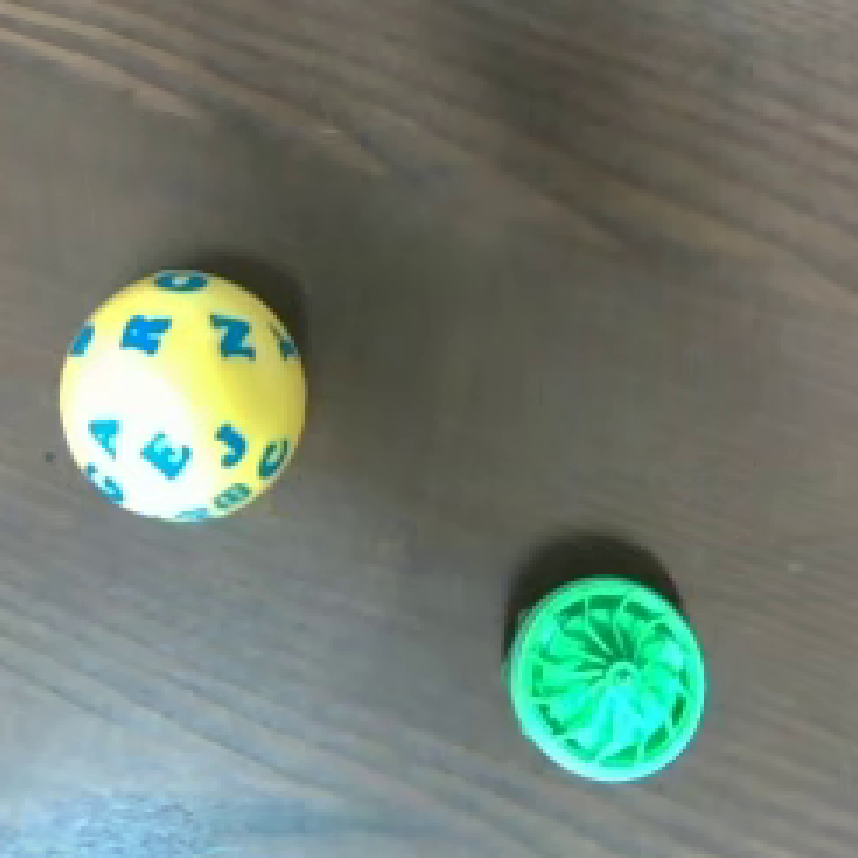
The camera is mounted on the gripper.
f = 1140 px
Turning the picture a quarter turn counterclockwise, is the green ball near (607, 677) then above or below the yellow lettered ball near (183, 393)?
above

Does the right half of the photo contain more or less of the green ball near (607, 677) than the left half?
more

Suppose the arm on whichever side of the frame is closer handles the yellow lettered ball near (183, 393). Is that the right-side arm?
no

